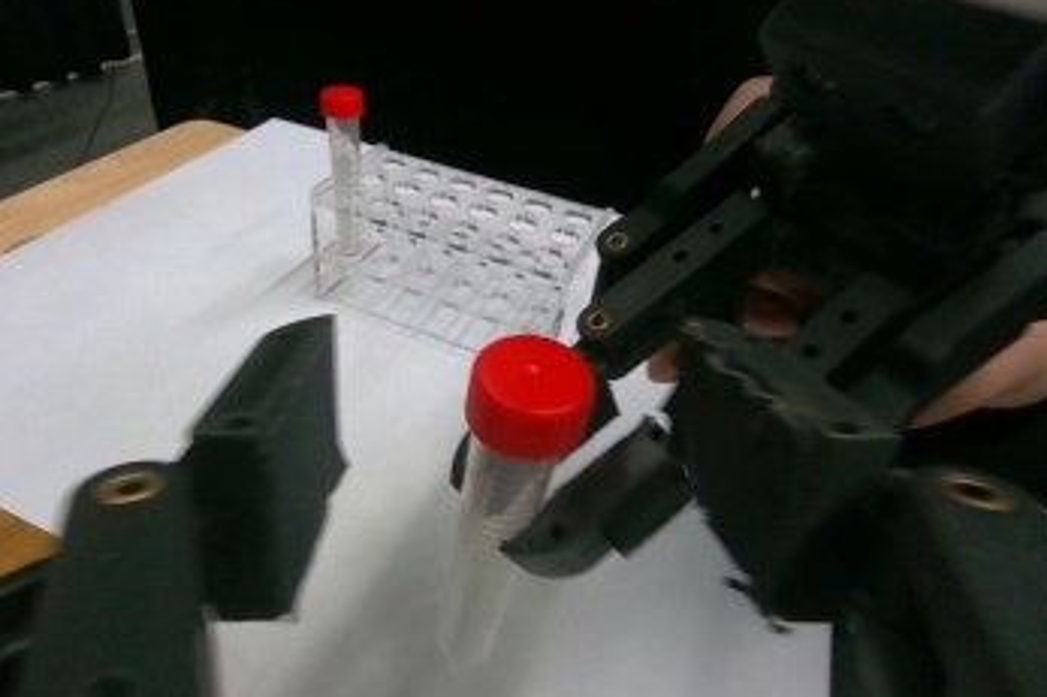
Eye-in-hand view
Verify: width of the red cap at (529,405) > 9 mm? Yes or no?
yes
